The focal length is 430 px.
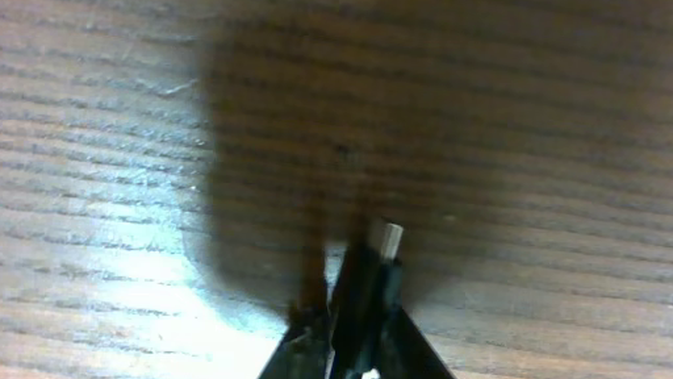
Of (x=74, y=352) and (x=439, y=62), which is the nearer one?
(x=439, y=62)

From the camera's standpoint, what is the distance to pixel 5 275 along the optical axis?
89 mm

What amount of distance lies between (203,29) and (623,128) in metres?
0.079

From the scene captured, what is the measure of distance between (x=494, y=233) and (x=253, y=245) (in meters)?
0.050

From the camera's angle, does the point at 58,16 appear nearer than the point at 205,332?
Yes

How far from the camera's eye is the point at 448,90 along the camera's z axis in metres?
0.077

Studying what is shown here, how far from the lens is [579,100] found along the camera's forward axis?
78mm

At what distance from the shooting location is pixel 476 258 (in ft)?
0.298

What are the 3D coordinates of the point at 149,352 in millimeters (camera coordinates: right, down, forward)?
(-43, 37, 98)

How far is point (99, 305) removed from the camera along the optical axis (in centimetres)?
9.3

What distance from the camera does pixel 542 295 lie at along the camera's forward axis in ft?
0.312

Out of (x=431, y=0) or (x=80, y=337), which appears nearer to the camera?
(x=431, y=0)

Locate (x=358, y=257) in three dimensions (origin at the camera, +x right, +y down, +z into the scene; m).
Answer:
(0.005, 0.014, 0.089)

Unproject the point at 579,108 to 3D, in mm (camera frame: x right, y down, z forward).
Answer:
(45, -15, 79)

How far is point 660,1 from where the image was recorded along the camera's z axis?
72 millimetres

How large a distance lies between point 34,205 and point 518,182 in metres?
0.095

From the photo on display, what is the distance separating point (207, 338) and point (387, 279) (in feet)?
0.145

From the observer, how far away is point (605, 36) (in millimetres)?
74

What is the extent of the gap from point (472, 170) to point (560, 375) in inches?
2.41

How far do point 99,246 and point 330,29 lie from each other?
0.063 meters

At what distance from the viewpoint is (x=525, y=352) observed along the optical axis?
0.101 metres
